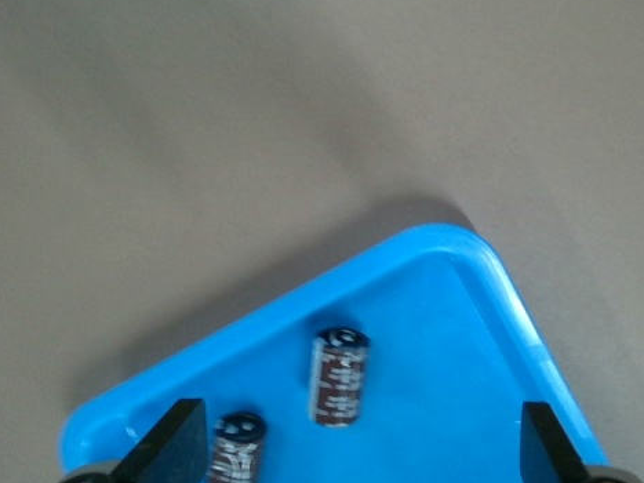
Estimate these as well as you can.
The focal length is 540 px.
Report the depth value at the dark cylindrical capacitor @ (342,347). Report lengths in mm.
276 millimeters
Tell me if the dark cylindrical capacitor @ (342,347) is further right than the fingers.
Nope
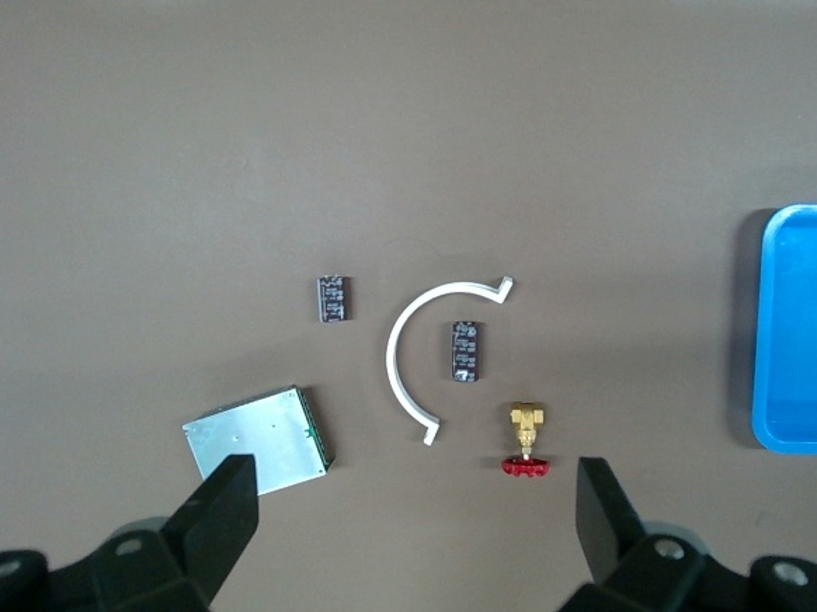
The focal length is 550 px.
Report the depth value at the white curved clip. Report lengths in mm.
571 millimeters
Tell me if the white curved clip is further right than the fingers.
Yep
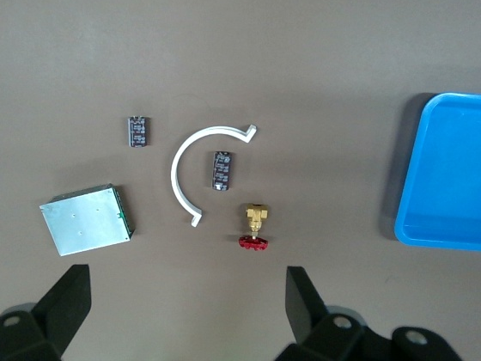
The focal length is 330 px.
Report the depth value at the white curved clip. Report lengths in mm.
536 millimeters
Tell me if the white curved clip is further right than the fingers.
Yep
